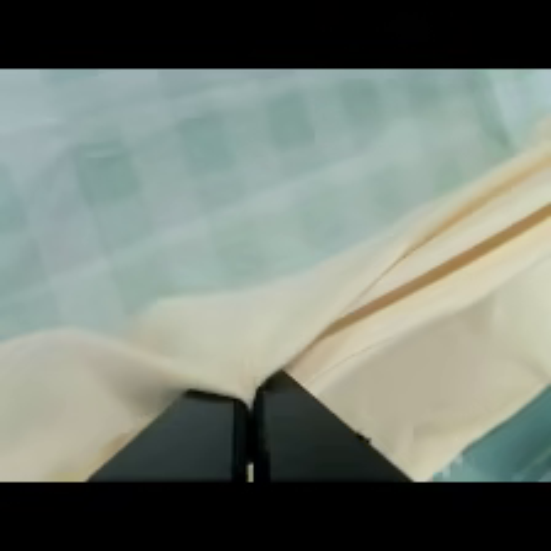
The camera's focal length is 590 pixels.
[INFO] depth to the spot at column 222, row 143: 41.0 cm.
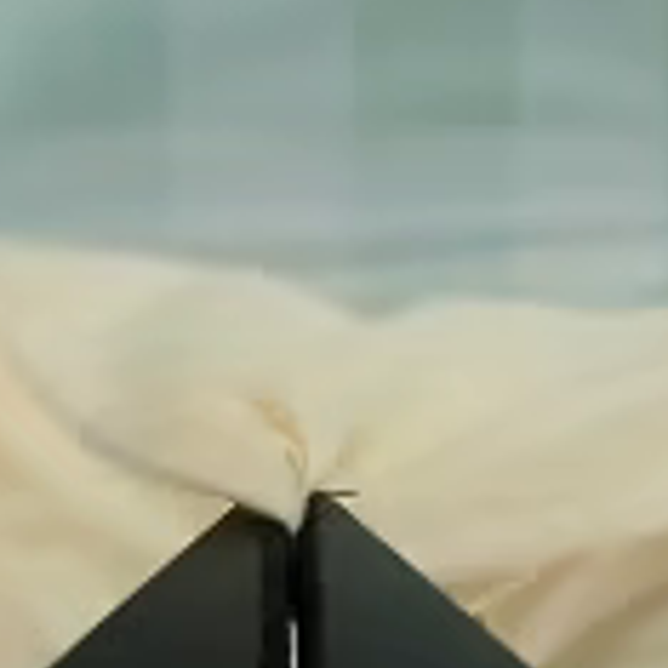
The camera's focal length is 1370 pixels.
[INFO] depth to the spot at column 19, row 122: 24.6 cm.
